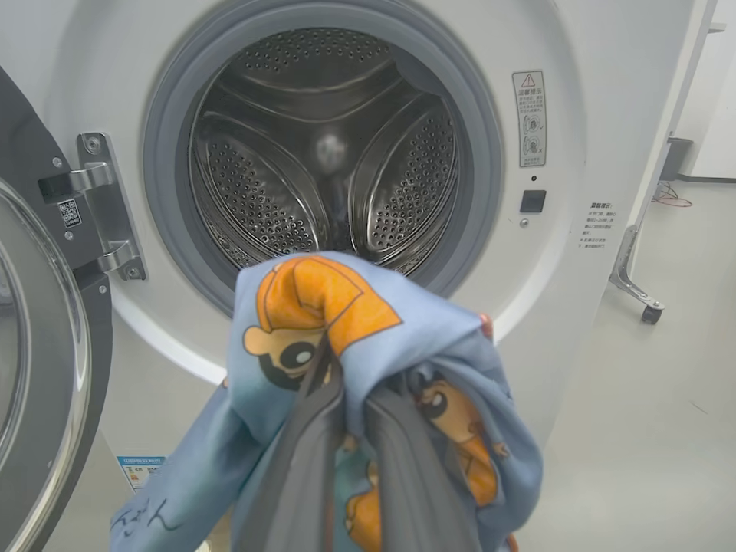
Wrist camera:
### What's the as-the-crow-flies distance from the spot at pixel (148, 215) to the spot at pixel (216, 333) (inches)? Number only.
5.8

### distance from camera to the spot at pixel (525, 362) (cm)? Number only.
45.3

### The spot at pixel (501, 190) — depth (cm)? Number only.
37.6

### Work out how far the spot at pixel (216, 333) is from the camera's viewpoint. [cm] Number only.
42.3

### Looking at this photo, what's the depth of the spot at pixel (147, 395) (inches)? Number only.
16.8

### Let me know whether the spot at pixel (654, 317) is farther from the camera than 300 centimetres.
No

